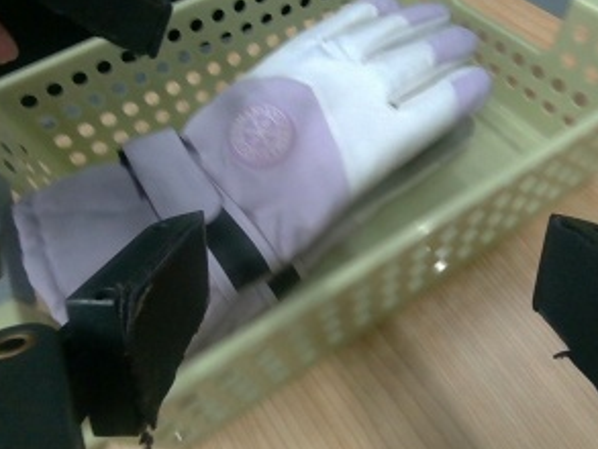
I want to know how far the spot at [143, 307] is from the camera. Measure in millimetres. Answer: Approximately 70 millimetres.
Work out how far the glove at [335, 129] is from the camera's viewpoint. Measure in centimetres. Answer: Roughly 20.2 centimetres.
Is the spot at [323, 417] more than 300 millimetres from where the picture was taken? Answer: No
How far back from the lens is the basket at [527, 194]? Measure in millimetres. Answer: That's 197 millimetres.
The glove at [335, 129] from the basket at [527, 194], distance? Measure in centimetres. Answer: Looks like 9.3 centimetres.
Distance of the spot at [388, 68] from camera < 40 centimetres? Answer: Yes
